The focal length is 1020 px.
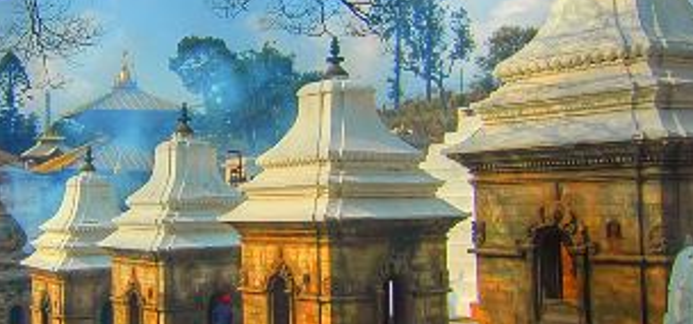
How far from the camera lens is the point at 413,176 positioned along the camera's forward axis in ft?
48.2

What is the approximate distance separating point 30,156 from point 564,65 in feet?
173

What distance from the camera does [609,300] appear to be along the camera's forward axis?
326 inches

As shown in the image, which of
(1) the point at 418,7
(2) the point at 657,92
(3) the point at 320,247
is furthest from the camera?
(1) the point at 418,7

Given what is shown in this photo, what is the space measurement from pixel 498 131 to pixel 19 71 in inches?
167

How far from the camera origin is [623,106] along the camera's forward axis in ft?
27.6

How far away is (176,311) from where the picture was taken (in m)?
17.7

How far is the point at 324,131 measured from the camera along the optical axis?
14.7 metres

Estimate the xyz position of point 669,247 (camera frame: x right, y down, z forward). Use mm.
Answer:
(2387, 638, 8042)

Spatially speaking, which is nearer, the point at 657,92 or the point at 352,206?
the point at 657,92

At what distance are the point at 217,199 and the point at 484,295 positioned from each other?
10.1 m

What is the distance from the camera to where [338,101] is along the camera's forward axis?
49.4 feet

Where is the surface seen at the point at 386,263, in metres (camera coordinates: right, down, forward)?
(0.51, 1.36, 13.90)

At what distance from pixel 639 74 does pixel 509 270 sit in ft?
6.38

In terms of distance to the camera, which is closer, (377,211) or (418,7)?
(377,211)

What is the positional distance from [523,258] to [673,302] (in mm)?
4768

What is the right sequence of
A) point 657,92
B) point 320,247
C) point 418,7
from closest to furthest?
point 657,92
point 320,247
point 418,7

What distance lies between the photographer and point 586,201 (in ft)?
27.9

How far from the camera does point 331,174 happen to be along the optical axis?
14.0m

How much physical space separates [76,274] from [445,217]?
377 inches

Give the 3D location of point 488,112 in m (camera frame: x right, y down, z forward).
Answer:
(1.25, -0.44, 9.33)

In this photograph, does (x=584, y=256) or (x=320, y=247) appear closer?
(x=584, y=256)

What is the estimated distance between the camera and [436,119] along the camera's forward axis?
41837 mm
